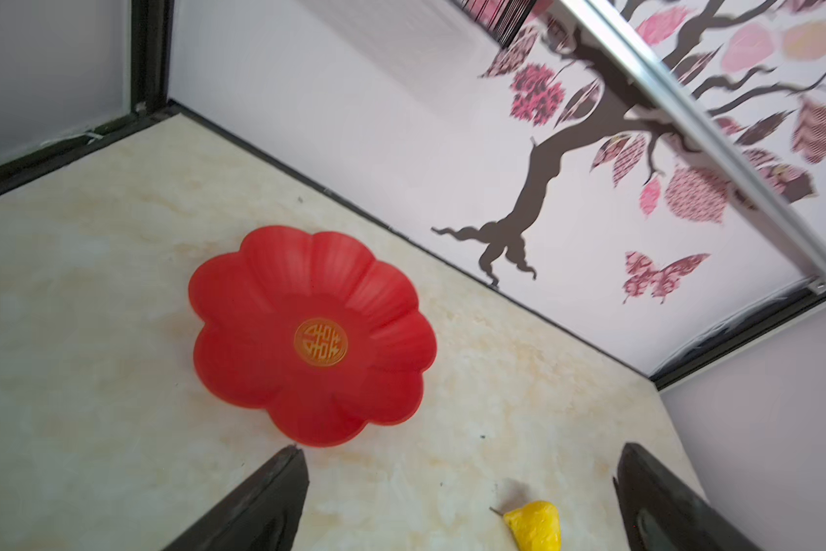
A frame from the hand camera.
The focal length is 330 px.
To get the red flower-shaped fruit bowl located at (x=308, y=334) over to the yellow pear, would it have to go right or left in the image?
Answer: right
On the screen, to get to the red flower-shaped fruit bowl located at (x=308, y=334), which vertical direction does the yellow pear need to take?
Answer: up
